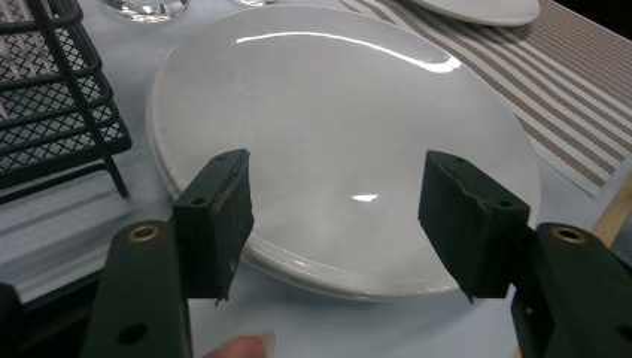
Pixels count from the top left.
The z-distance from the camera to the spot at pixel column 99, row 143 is 11 cm.
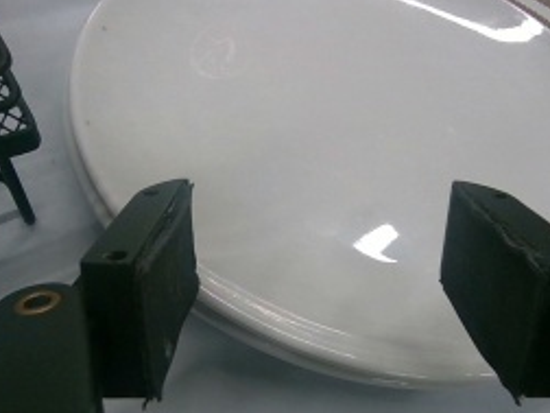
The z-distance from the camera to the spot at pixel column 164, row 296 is 8 cm.
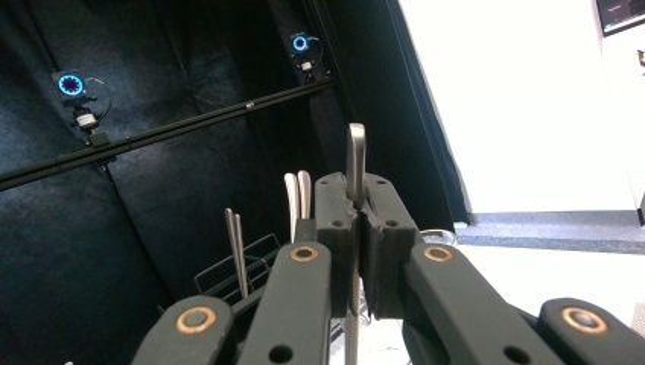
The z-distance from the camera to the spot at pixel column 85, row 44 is 105 cm.
